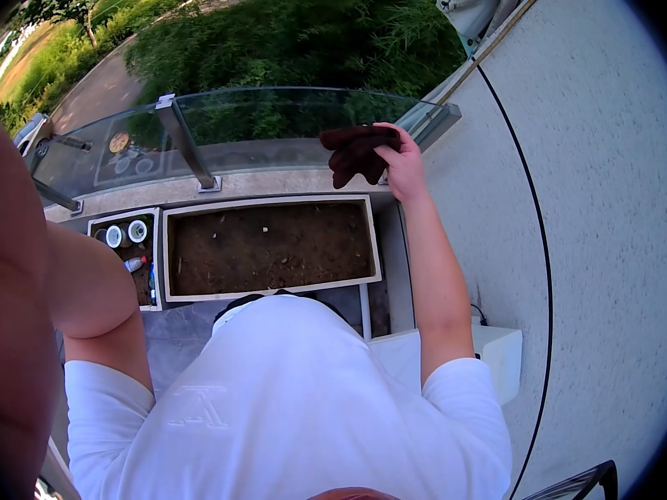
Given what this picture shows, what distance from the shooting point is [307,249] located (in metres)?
1.28

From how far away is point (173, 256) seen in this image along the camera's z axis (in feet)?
3.66

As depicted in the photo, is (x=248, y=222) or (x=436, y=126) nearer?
(x=436, y=126)

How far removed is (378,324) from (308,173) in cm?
102.2

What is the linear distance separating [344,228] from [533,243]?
0.91 meters

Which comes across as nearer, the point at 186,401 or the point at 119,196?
the point at 186,401

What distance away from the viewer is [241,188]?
3.579 feet

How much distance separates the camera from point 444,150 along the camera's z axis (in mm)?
924

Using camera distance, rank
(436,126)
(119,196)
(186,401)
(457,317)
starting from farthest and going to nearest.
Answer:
(119,196), (436,126), (457,317), (186,401)

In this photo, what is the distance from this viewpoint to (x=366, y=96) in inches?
80.87

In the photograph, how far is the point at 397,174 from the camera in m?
0.40

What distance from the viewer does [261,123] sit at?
2.27 m

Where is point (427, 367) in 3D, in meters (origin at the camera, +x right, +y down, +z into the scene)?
(0.149, 0.183, 0.351)

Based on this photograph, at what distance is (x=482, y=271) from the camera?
80.1 cm

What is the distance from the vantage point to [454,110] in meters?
0.69

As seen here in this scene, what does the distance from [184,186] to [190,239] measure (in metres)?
0.28

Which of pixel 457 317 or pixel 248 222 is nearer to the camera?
pixel 457 317

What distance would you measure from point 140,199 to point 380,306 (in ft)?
5.08

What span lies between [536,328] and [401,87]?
7.049ft

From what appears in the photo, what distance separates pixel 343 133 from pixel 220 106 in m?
2.56

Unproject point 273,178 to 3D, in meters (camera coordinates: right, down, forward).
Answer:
(-0.271, -0.325, 1.117)

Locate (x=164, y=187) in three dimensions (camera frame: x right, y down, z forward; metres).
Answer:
(-0.798, -0.295, 0.995)

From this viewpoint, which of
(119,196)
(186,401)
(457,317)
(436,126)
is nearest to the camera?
(186,401)
